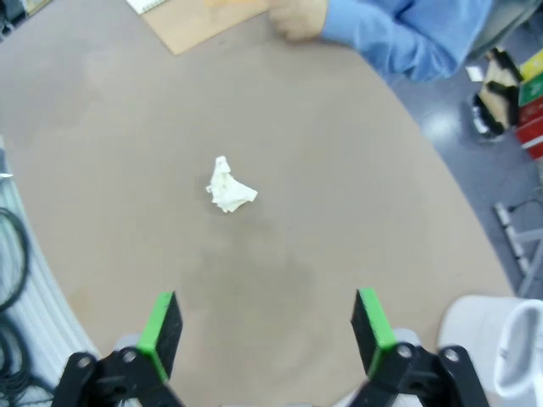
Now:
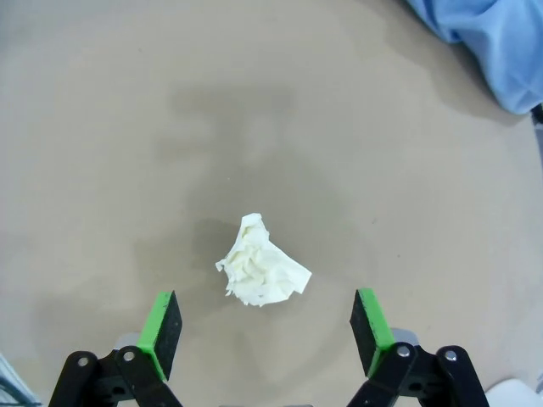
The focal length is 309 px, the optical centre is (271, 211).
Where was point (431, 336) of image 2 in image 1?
[358, 241]
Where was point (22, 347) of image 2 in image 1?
[81, 279]
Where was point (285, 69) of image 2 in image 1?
[231, 104]
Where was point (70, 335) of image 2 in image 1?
[120, 258]
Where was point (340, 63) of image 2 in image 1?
[257, 96]
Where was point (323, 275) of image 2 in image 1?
[266, 198]
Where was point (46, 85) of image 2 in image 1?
[115, 122]
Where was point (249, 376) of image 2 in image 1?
[233, 272]
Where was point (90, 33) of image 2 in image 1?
[137, 97]
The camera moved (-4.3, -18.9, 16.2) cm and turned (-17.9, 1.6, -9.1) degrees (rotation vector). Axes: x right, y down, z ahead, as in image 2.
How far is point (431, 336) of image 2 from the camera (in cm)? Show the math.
In image 1: (358, 241)
Lens distortion: too large to triangulate
Depth by eye ≈ 25.0 cm
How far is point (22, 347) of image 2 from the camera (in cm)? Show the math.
In image 1: (81, 279)
Lens distortion: too large to triangulate
Depth by eye ≈ 19.8 cm
